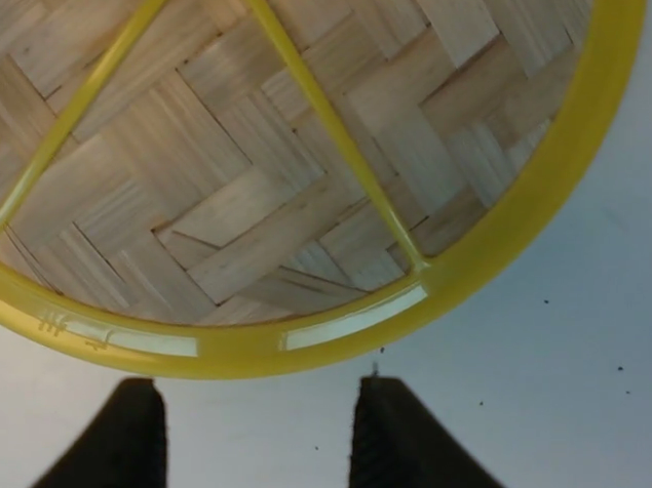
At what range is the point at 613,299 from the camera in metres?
0.27

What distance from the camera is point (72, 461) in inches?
3.57

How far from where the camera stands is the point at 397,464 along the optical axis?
0.09 metres

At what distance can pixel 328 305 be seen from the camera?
0.775 feet

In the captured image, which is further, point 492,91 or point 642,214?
point 642,214

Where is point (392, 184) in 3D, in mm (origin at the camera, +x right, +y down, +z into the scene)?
(17, -15, 234)

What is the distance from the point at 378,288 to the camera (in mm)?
238

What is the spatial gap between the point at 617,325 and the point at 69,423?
0.15 meters

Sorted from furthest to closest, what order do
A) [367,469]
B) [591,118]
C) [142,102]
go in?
[591,118], [142,102], [367,469]

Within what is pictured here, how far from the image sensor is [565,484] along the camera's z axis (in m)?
0.27

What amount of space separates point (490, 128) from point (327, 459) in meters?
0.10

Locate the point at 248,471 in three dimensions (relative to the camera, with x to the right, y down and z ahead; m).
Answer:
(-0.022, 0.063, 0.259)

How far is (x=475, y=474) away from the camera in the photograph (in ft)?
0.31

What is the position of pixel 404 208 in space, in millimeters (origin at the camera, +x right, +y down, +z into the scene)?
(20, -9, 236)

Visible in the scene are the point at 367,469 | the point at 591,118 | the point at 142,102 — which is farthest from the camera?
the point at 591,118

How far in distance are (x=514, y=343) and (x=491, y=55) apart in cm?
8.1

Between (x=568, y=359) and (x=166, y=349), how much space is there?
0.368 ft

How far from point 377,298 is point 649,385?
87 millimetres

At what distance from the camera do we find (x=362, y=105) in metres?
0.23

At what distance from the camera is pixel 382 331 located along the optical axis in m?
0.24

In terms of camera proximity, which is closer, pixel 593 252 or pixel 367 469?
pixel 367 469

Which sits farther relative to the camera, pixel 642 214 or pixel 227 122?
pixel 642 214
